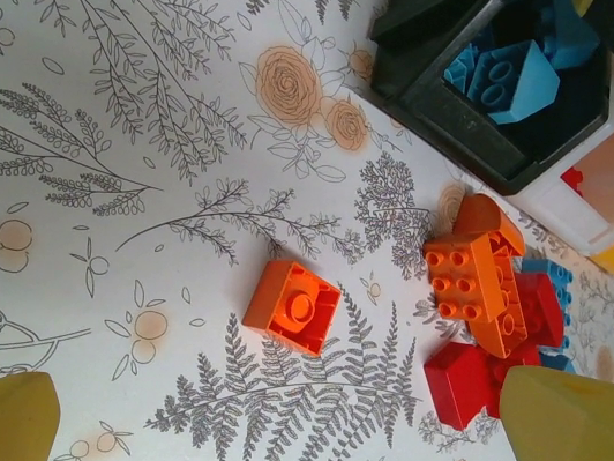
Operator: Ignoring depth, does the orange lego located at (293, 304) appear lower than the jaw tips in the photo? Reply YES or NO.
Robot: NO
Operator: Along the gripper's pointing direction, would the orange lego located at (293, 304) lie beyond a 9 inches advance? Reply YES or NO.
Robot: NO
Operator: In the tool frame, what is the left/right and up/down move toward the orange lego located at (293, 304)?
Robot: 0.3 inches to the right, 1.7 inches down
